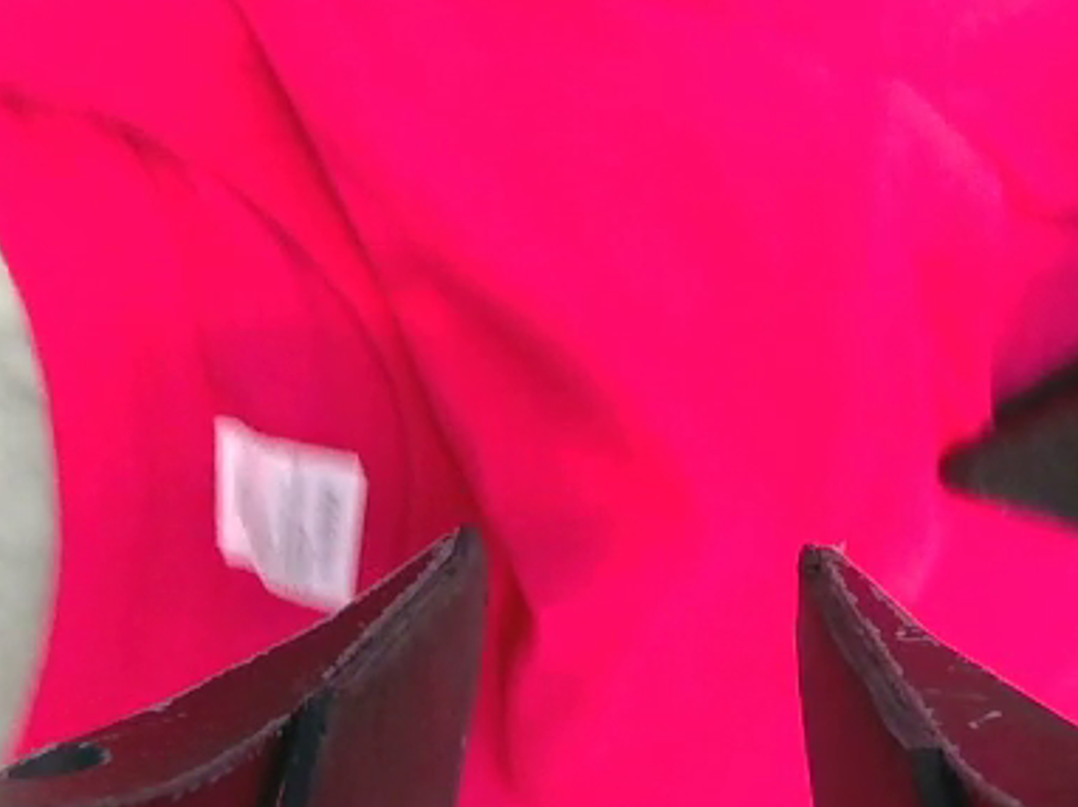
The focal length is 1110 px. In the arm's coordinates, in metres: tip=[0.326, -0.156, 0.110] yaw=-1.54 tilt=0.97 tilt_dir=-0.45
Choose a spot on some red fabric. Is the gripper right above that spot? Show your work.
Red fabric: at (475, 122)
Spot straight below the gripper: (403, 493)
Offset right in the image: about 0.011 m
Offset up in the image: about 0.074 m
Image right, in the arm's axes = (cos(yaw), sin(yaw)) = (cos(-1.54), sin(-1.54)) = (0.031, -1.000)
Image up, in the arm's axes = (-sin(yaw), cos(yaw)) = (1.000, 0.031)
Move = offset right * image right + offset up * image up = 0.011 * (0.031, -1.000) + 0.074 * (1.000, 0.031) = (0.074, -0.009) m
Target = tip + move = (0.326, -0.156) + (0.074, -0.009) = (0.400, -0.165) m
Distance to move = sqrt(0.074^2 + (-0.009)^2) = 0.075 m
Lined up (within 0.02 m)? 0.075 >= 0.02, so no
